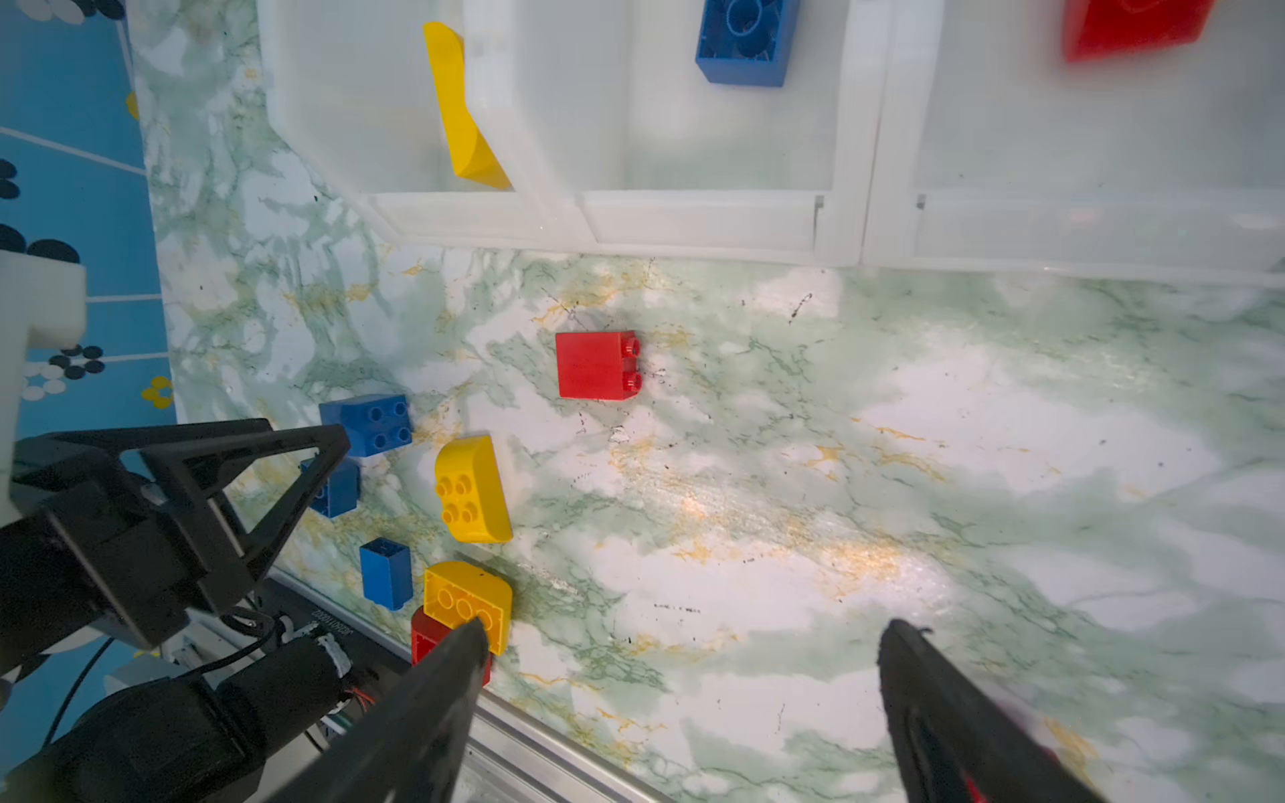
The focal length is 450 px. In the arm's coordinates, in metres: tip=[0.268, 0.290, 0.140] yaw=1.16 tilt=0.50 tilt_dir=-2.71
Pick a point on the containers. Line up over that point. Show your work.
Containers: pixel (695, 223)
Spot straight below the gripper: (773, 468)
Error right in the image ≈ -0.025 m
Error up in the image ≈ 0.098 m
Image right, in the arm's axes = (cos(yaw), sin(yaw)) = (cos(1.16), sin(1.16)) = (0.399, 0.917)
Image up, in the arm's axes = (-sin(yaw), cos(yaw)) = (-0.917, 0.399)
Move = error right × image right + error up × image up = -0.025 × (0.399, 0.917) + 0.098 × (-0.917, 0.399) = (-0.100, 0.016) m
Goal = tip + move = (0.268, 0.290) + (-0.100, 0.016) = (0.168, 0.306) m
Length of the move = √((-0.100)² + 0.016²) = 0.101 m
Lined up before the move (within 0.02 m)? 0.101 ≥ 0.02, so no
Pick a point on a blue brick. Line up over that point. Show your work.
Blue brick: pixel (743, 42)
Spot straight below the gripper: (773, 468)
Error right in the image ≈ -0.012 m
Error up in the image ≈ 0.162 m
Image right, in the arm's axes = (cos(yaw), sin(yaw)) = (cos(1.16), sin(1.16)) = (0.399, 0.917)
Image up, in the arm's axes = (-sin(yaw), cos(yaw)) = (-0.917, 0.399)
Move = error right × image right + error up × image up = -0.012 × (0.399, 0.917) + 0.162 × (-0.917, 0.399) = (-0.153, 0.054) m
Goal = tip + move = (0.268, 0.290) + (-0.153, 0.054) = (0.115, 0.344) m
Length of the move = √((-0.153)² + 0.054²) = 0.162 m
Lined up before the move (within 0.02 m)? 0.162 ≥ 0.02, so no
